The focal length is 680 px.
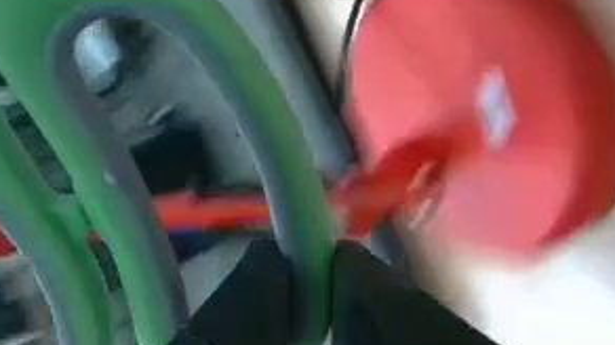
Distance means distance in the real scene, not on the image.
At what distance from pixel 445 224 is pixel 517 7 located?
0.385ft

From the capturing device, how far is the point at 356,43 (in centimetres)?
35.3

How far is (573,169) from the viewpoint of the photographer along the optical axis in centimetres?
27.9

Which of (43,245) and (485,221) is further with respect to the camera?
(485,221)

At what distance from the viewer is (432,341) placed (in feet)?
0.240

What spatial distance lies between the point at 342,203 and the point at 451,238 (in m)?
0.081

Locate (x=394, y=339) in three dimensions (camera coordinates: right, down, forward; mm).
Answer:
(9, 17, 73)

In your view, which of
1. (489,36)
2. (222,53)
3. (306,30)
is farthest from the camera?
(306,30)

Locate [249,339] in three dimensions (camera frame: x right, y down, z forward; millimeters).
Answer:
(-6, 18, 72)

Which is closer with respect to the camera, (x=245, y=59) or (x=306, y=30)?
(x=245, y=59)

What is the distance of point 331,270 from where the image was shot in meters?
0.096

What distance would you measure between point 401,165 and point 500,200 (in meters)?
0.047

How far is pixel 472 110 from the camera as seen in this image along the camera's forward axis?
0.308 meters

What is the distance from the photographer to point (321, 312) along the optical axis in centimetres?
9.5

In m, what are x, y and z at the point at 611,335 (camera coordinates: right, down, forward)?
(0.138, 0.074, 0.327)

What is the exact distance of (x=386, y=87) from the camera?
346 mm

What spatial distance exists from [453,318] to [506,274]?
30.4 centimetres

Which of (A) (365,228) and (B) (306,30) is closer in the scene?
(A) (365,228)

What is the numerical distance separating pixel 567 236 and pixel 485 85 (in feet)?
0.237

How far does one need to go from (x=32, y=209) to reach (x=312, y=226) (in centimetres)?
3.8

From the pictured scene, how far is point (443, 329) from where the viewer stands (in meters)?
0.077

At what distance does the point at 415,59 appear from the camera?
0.325 metres

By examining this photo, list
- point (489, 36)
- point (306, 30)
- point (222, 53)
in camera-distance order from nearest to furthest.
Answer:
point (222, 53)
point (489, 36)
point (306, 30)
